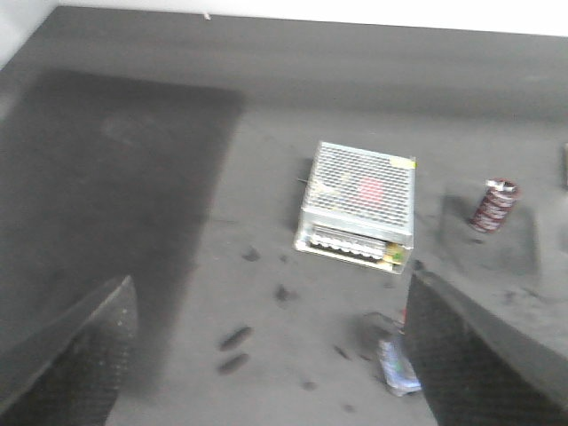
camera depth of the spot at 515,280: 41.0 centimetres
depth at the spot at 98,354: 9.8 centimetres
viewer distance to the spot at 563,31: 80.4 centimetres
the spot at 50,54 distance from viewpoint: 64.7 centimetres
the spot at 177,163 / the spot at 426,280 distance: 41.2 centimetres
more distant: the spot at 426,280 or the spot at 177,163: the spot at 177,163
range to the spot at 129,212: 43.8 centimetres
